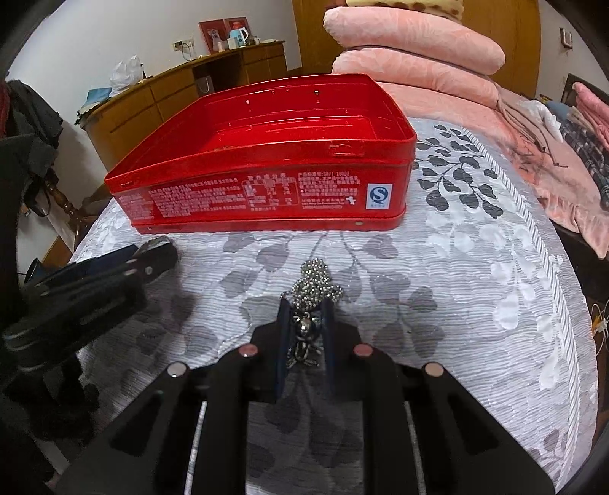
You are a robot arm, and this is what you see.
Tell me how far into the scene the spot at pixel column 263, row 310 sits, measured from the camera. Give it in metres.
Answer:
0.128 m.
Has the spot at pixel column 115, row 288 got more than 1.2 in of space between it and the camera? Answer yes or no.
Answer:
yes
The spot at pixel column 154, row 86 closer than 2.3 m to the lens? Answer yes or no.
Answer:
yes
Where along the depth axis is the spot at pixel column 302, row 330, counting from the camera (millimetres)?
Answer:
It's 113 mm away.
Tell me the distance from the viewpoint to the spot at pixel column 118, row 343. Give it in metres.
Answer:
Looks like 0.118 m.
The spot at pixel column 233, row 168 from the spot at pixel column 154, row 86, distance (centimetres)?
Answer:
Approximately 160.9 cm.
